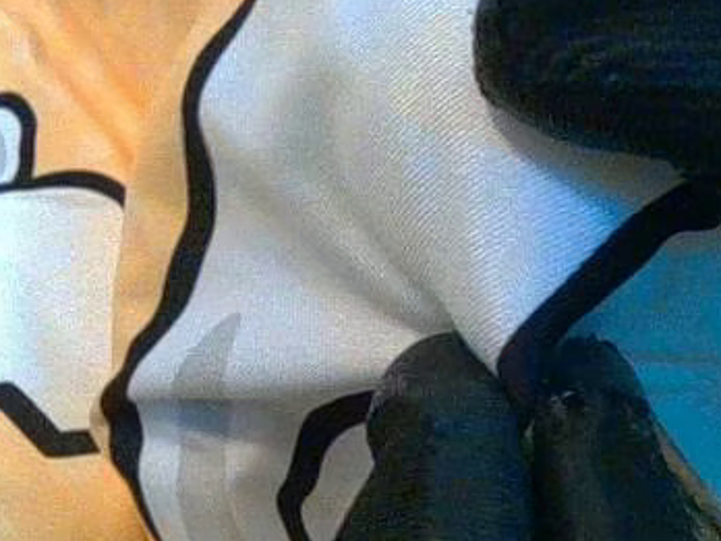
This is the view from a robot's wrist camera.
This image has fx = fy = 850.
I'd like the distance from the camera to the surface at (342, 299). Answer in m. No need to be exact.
approx. 0.12m
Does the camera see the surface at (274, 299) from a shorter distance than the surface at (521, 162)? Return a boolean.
false
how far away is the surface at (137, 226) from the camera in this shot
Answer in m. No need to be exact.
approx. 0.17m
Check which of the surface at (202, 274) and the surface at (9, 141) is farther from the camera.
the surface at (9, 141)
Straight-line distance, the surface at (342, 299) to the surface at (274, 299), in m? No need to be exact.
approx. 0.02m
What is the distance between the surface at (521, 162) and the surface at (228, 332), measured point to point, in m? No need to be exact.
approx. 0.07m
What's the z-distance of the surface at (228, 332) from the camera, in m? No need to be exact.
approx. 0.14m
